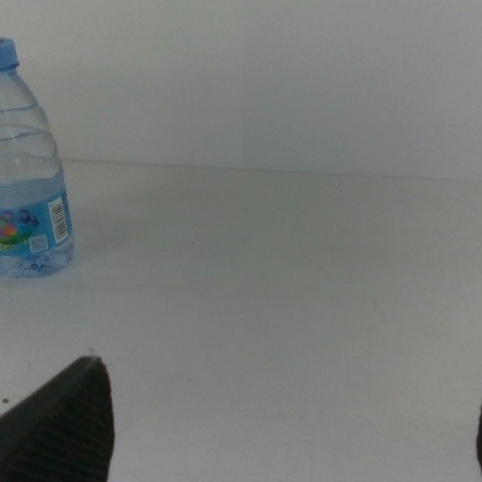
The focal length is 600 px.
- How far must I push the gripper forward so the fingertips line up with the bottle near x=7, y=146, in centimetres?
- around 29.3 cm
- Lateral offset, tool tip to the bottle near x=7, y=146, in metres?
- left: 0.176 m
